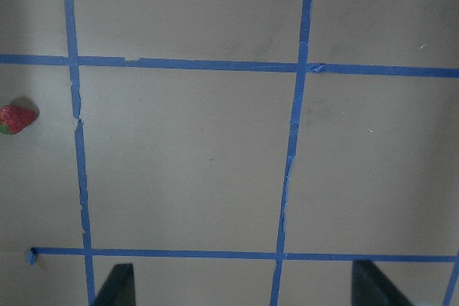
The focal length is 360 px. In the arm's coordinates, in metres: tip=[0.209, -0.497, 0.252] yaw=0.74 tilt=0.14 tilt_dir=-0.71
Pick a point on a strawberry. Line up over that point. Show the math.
Strawberry: pixel (13, 119)
Where the gripper would land: (222, 137)
Offset right in the image ≈ -0.217 m
Offset up in the image ≈ 0.032 m
Image right, in the arm's axes = (cos(yaw), sin(yaw)) = (cos(0.74), sin(0.74)) = (0.738, 0.674)
Image up, in the arm's axes = (-sin(yaw), cos(yaw)) = (-0.674, 0.738)
Move = offset right * image right + offset up * image up = -0.217 * (0.738, 0.674) + 0.032 * (-0.674, 0.738) = (-0.182, -0.123) m
Goal = tip + move = (0.209, -0.497) + (-0.182, -0.123) = (0.027, -0.620) m
Length of the move = sqrt((-0.182)^2 + (-0.123)^2) = 0.220 m
Already lined up (within 0.02 m)? 0.220 >= 0.02, so no
